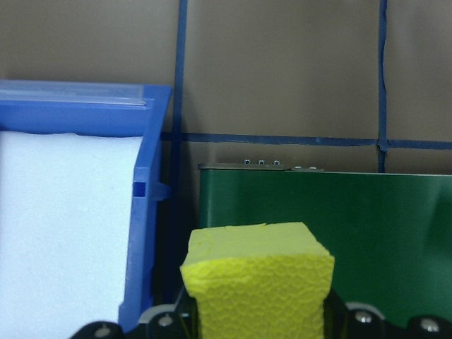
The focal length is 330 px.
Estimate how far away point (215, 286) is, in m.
0.122
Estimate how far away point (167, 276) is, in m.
0.357
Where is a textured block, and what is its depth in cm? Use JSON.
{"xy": [258, 279], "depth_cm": 12.2}
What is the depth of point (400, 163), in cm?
37.9
